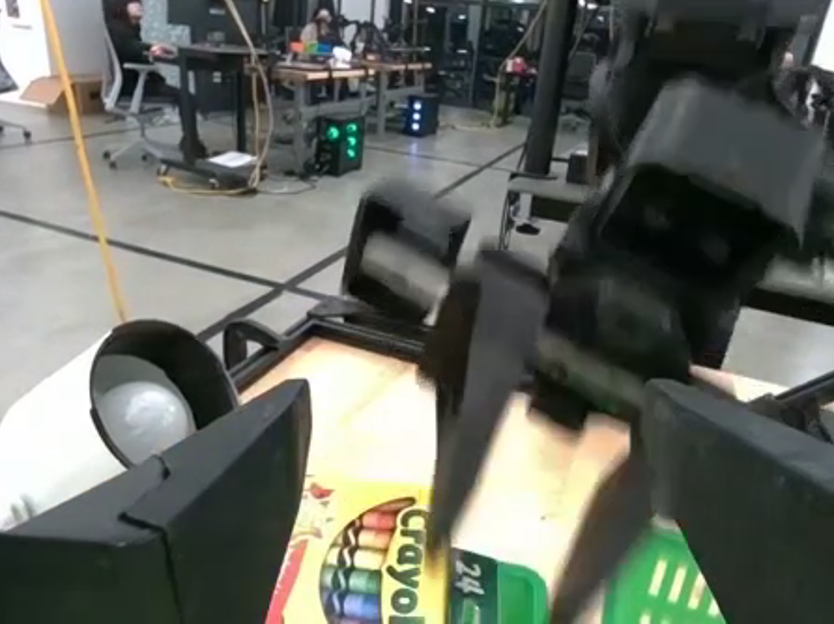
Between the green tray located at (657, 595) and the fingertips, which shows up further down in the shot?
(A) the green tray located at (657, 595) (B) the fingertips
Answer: A
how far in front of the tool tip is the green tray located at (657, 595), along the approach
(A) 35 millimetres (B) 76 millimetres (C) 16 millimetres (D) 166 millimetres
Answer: B
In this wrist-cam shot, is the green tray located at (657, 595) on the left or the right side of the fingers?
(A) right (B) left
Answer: A
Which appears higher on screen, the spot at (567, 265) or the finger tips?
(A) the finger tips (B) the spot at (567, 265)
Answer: B
